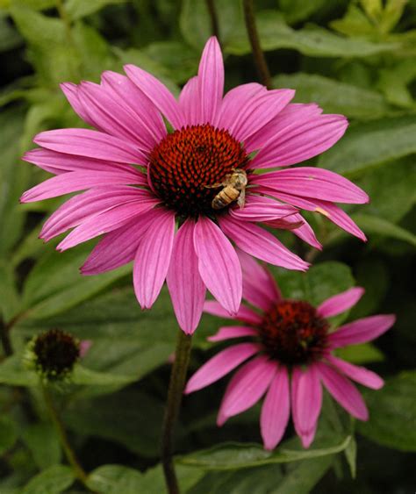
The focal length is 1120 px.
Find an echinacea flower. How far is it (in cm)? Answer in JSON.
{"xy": [187, 180], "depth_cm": 37.9}
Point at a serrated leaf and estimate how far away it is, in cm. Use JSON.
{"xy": [333, 95], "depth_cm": 52.2}
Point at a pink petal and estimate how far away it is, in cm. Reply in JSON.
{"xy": [79, 183], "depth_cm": 36.2}
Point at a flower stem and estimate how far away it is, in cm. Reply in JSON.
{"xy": [64, 437], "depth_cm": 43.3}
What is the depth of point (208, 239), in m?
0.36
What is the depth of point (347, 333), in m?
0.45
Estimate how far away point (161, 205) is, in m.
0.39
